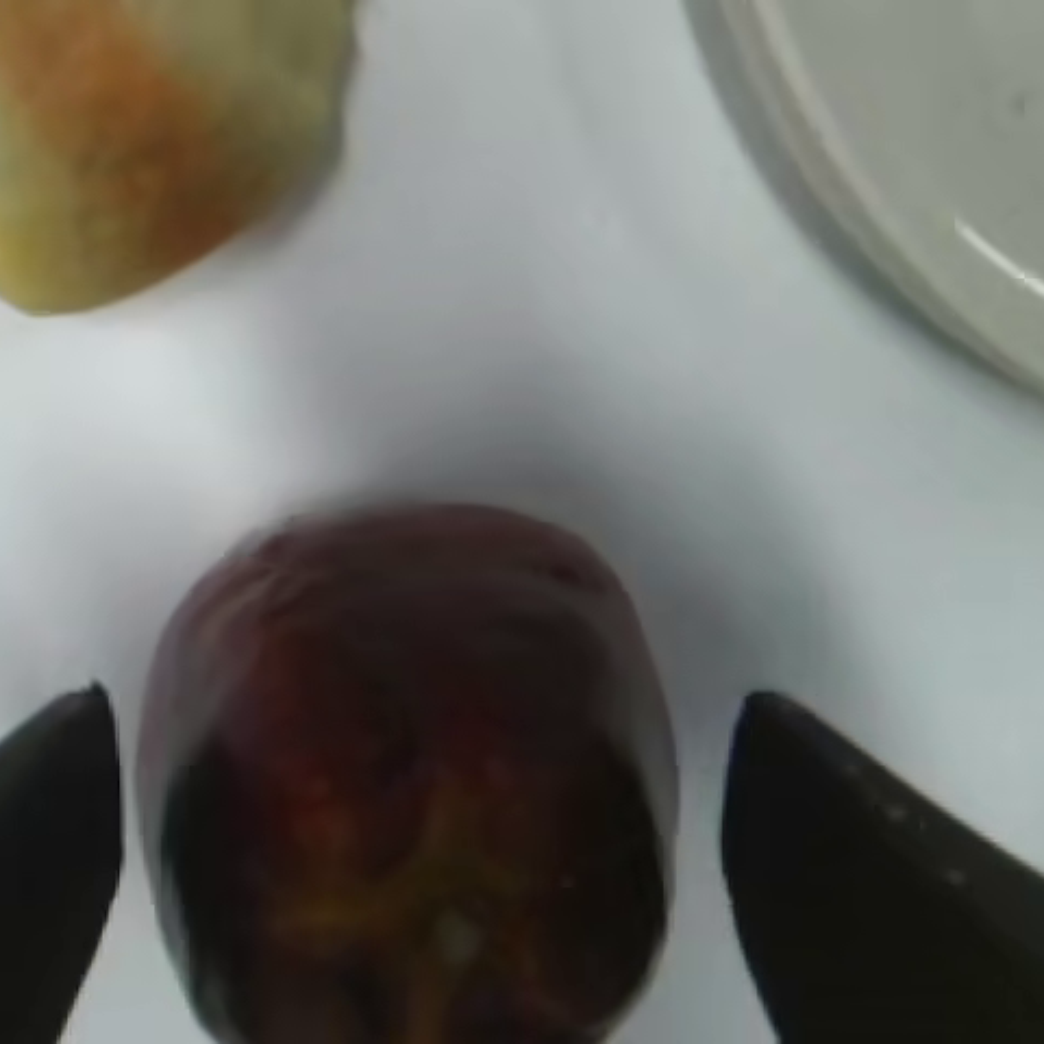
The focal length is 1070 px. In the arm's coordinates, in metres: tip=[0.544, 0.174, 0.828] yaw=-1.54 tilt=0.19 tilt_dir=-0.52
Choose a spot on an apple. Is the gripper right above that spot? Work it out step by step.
Apple: at (407, 764)
Spot straight below the gripper: (418, 768)
Error right in the picture: about -0.005 m
Error up in the picture: about 0.013 m
Picture right, in the arm's axes = (cos(yaw), sin(yaw)) = (cos(-1.54), sin(-1.54)) = (0.031, -1.000)
Picture up, in the arm's axes = (-sin(yaw), cos(yaw)) = (1.000, 0.031)
Move = error right * picture right + error up * picture up = -0.005 * (0.031, -1.000) + 0.013 * (1.000, 0.031) = (0.013, 0.005) m
Target = tip + move = (0.544, 0.174) + (0.013, 0.005) = (0.557, 0.179) m
Length of the move = sqrt(0.013^2 + 0.005^2) = 0.014 m
Lined up (within 0.02 m)? 0.014 < 0.02, so yes
